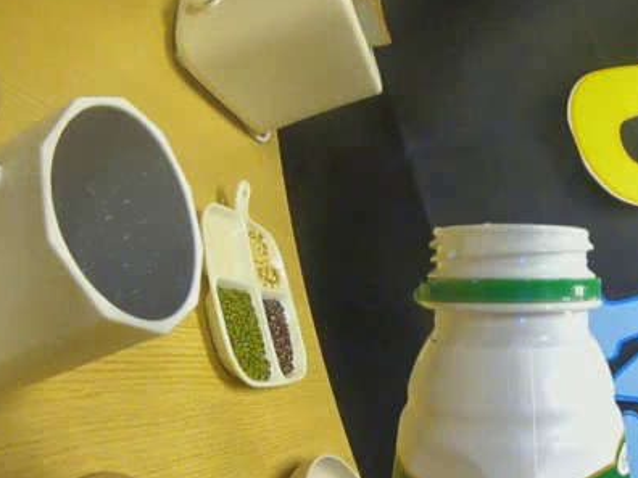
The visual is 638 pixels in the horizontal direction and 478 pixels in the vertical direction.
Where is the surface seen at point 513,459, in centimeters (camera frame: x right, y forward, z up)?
(3.2, 8.0, -4.4)

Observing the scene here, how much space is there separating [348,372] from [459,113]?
1.667 feet

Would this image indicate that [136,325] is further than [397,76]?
No

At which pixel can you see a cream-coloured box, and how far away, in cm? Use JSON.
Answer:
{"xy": [279, 37], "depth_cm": 49.5}

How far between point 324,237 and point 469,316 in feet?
2.440

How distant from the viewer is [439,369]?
94mm

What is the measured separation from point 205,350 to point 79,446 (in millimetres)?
173

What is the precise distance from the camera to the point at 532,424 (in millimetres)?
81

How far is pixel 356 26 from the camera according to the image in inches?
20.64

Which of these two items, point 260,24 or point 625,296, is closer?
point 260,24

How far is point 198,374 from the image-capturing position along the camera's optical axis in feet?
1.194

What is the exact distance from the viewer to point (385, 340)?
2.494ft

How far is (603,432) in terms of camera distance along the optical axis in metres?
0.082

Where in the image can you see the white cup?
[41, 243]

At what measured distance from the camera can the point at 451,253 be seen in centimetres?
9.8

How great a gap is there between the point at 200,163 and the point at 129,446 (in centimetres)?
33.0

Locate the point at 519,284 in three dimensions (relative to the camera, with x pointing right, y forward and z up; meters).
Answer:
(0.035, 0.087, -0.009)

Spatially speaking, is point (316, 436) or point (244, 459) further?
point (316, 436)

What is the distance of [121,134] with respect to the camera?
18.6 cm
